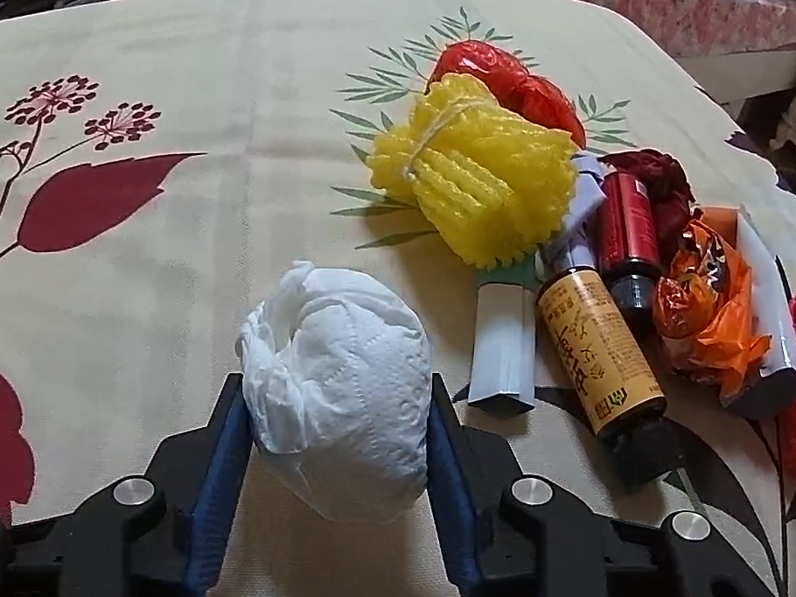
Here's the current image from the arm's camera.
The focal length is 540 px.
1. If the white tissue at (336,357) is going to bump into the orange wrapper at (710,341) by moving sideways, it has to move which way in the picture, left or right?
Right
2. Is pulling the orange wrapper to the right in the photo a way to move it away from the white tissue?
Yes
